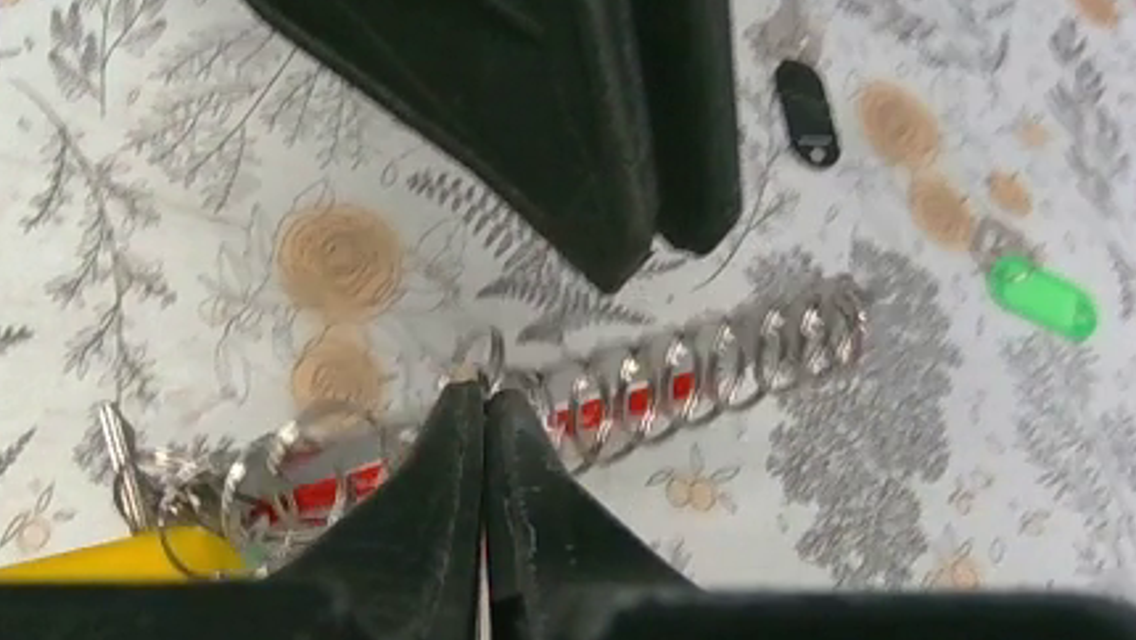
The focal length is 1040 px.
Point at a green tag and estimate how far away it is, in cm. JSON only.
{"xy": [1039, 297], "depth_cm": 39.2}
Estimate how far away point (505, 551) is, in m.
0.09
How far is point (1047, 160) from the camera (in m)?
0.43
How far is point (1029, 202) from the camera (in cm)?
41.8
